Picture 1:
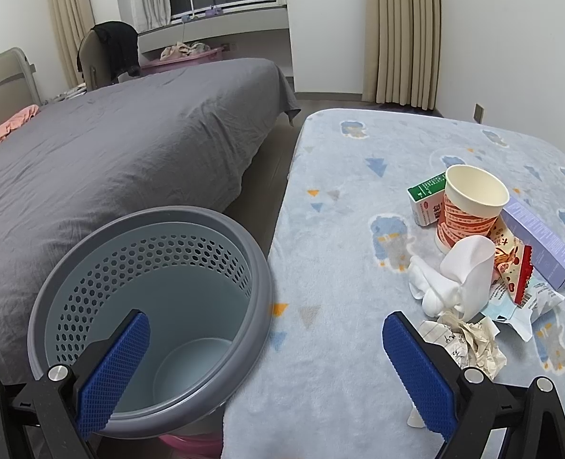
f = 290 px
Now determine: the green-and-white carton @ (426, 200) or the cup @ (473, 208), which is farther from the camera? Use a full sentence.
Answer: When the green-and-white carton @ (426, 200) and the cup @ (473, 208) are compared by camera distance, the farther is the green-and-white carton.
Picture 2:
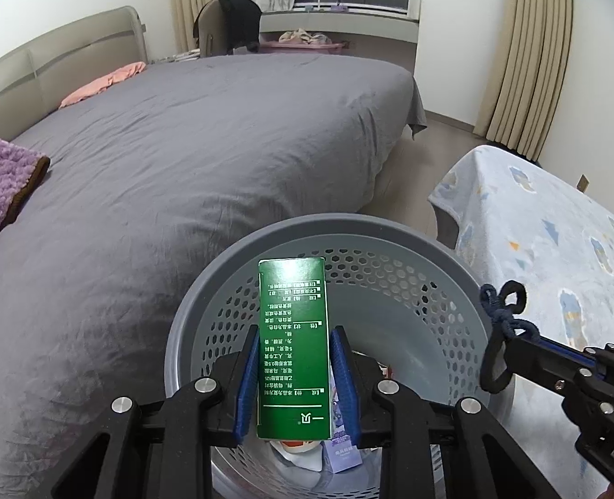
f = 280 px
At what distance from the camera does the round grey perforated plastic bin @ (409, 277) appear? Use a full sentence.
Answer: The round grey perforated plastic bin @ (409, 277) has a depth from the camera of 27.7 cm.
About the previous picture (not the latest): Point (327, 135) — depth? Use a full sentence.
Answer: Point (327, 135) appears at a camera distance of 50.7 cm.
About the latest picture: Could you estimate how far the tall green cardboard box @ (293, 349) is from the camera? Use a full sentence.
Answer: From where the picture was taken, the tall green cardboard box @ (293, 349) is about 10.6 cm away.
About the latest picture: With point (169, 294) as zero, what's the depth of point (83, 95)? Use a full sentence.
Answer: Along the optical axis, point (83, 95) is offset behind point (169, 294) by 88.9 cm.
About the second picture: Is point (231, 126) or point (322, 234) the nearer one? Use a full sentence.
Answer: Between point (231, 126) and point (322, 234), the one closer to the camera is point (322, 234).
